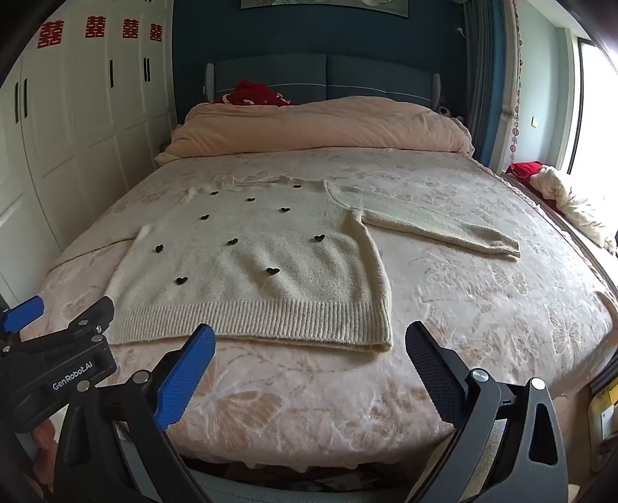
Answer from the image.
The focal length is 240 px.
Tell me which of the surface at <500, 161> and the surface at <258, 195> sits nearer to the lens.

The surface at <258, 195>

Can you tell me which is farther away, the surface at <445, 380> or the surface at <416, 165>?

The surface at <416, 165>

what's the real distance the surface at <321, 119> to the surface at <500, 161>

Approximately 151.3 centimeters

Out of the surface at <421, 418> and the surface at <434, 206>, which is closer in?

The surface at <421, 418>

